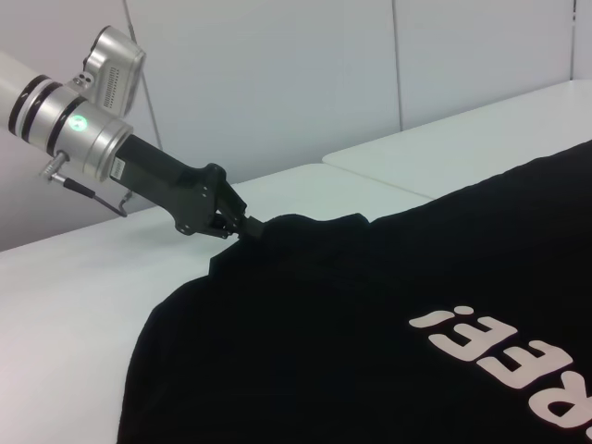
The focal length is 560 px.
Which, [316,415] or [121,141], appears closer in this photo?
[316,415]

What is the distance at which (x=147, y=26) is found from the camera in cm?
76.0

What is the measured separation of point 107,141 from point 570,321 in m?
0.397

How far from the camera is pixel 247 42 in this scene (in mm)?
817

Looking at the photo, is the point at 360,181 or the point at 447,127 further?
the point at 447,127

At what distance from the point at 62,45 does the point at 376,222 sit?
0.469 m

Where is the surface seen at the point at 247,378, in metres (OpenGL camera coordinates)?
(-0.036, -0.104, -0.378)

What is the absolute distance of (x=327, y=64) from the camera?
878mm

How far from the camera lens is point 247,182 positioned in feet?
2.655

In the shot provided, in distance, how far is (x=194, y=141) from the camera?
0.829 m

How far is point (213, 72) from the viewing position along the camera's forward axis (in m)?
0.811

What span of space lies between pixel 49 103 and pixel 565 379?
0.449 m

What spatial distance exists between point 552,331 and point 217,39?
60.8 cm

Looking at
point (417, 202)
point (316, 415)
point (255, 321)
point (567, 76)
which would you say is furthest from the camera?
point (567, 76)

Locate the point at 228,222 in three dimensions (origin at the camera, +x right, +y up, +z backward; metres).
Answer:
(-0.071, 0.001, -0.540)

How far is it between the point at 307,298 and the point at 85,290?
0.771 feet

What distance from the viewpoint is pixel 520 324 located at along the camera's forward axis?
1.296 feet

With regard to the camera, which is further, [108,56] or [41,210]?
[41,210]

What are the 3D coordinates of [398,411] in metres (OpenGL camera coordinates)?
(0.057, -0.110, -0.330)

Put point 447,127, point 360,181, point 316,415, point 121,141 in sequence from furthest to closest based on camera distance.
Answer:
point 447,127, point 360,181, point 121,141, point 316,415

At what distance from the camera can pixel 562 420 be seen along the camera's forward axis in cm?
30.5

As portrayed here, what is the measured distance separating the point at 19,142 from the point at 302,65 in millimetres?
413

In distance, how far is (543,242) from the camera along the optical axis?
50.3cm
